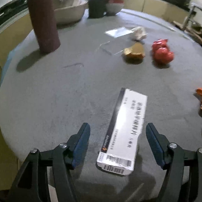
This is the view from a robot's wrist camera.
How wide is the white carton at (123,132) where the fingers would close on it? Tell me briefly. Answer: Somewhere near 0.045 m.
i need the depth for the counter at (48,91)
Tell me briefly. Answer: Somewhere near 0.166 m.
Find the distance between the white carton at (123,132) and the counter at (48,91). Tell me briefly. Answer: 0.149 m
